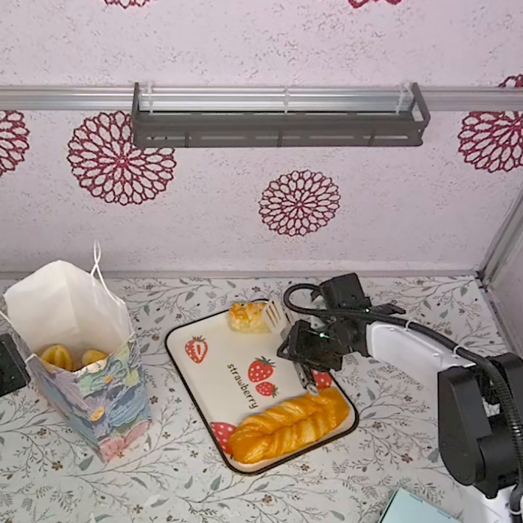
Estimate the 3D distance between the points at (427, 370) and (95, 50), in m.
0.717
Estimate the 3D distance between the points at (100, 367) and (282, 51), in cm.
59.5
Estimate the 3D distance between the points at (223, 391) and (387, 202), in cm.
53.0
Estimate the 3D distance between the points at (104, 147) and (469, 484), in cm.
83.0
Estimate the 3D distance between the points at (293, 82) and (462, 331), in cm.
61.0
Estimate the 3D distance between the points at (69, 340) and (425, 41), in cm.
79.0
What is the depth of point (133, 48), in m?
0.898
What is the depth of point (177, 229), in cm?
120.1
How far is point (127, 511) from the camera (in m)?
0.901
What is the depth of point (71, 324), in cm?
99.8
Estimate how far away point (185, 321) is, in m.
1.156
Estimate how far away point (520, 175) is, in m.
1.095
